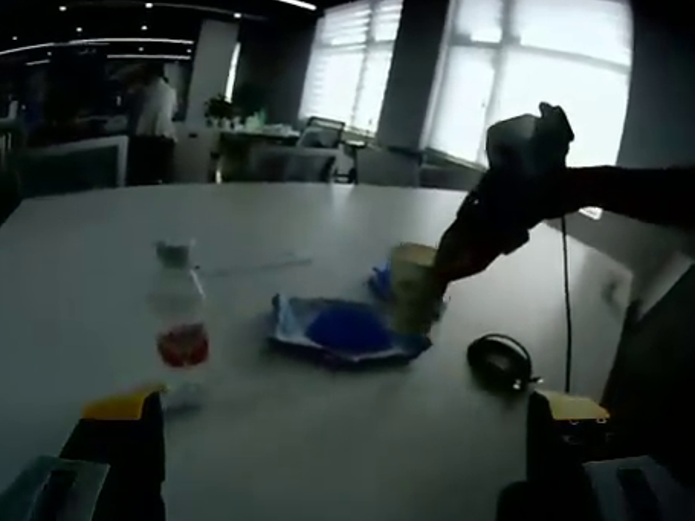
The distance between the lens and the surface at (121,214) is 0.654 metres.
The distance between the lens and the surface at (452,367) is 0.400 metres.
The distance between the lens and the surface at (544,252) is 0.935 metres.
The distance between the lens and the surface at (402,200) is 1.050 metres.
